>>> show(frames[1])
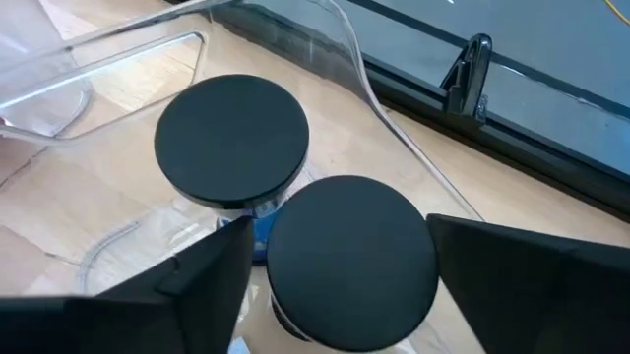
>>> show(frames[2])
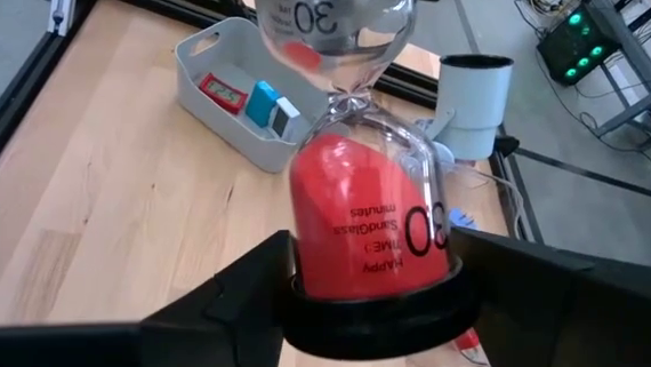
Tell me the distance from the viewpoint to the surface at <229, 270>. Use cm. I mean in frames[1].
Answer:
About 8.4 cm.
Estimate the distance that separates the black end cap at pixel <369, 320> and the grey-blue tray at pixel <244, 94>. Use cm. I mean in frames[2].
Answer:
About 51.3 cm.
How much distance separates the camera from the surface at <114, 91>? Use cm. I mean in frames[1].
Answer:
About 22.2 cm.
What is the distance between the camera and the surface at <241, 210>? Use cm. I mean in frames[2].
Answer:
About 46.8 cm.
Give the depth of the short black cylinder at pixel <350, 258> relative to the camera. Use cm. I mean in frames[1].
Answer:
About 8.4 cm.
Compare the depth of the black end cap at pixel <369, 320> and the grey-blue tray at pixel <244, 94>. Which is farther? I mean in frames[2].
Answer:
The grey-blue tray.
